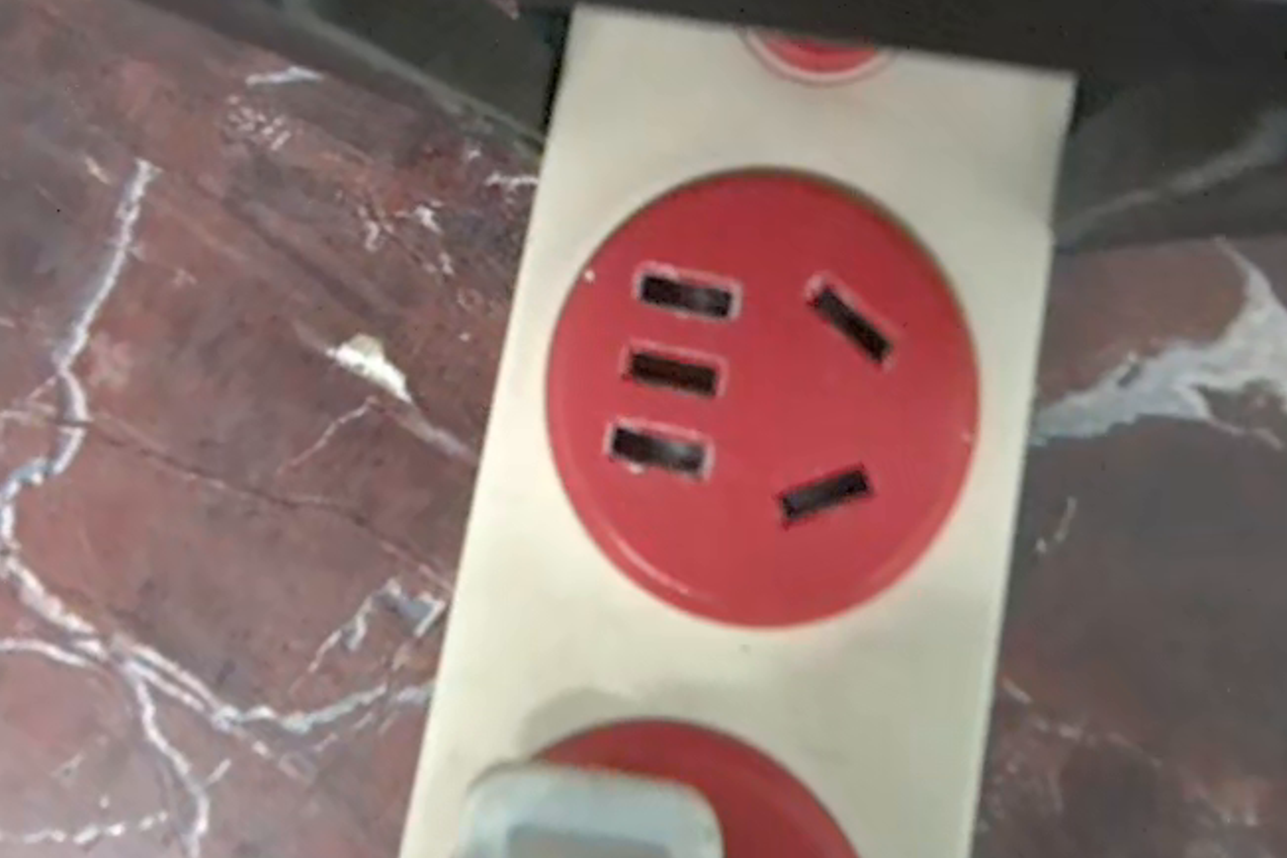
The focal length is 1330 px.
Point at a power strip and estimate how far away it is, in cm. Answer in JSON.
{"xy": [858, 696], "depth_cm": 11.1}
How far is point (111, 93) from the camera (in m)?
0.154
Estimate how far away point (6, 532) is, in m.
0.145
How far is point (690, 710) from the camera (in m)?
0.112
